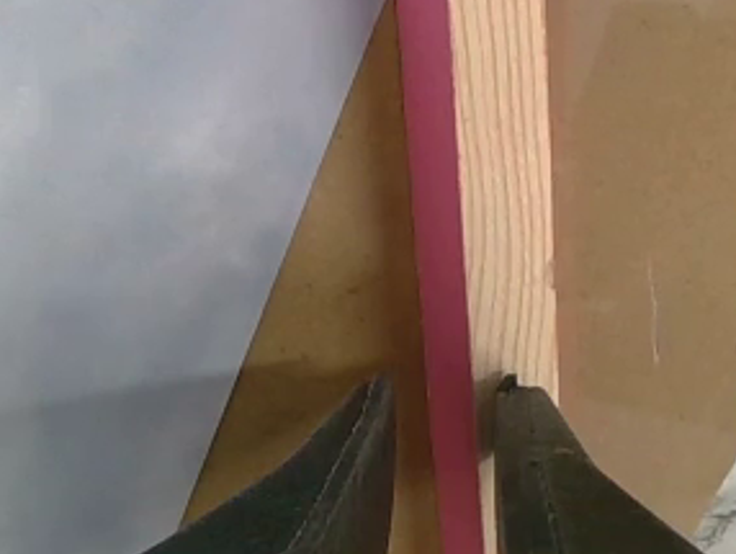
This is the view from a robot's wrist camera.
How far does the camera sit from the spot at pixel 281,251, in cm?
15.3 cm
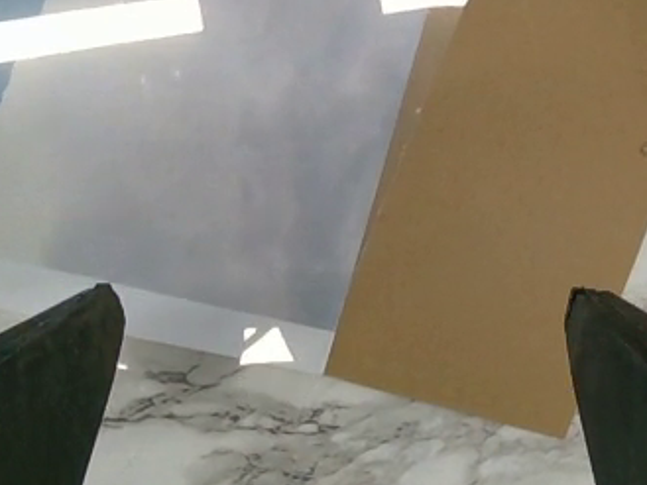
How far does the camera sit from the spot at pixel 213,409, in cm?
27.6 cm
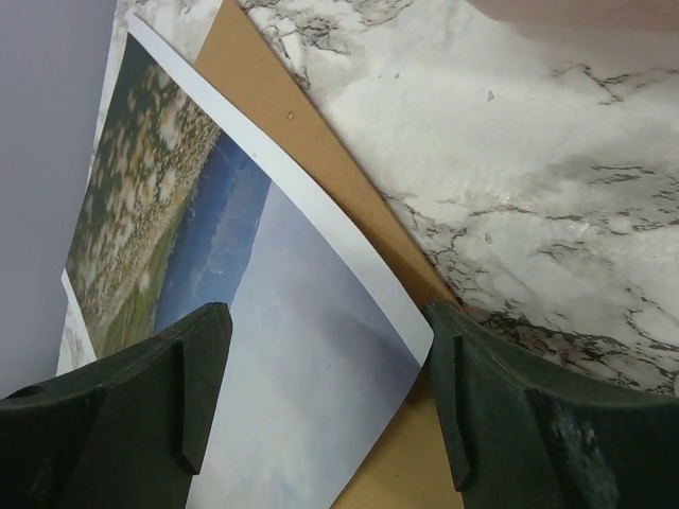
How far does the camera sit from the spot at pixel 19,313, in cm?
49.5 cm
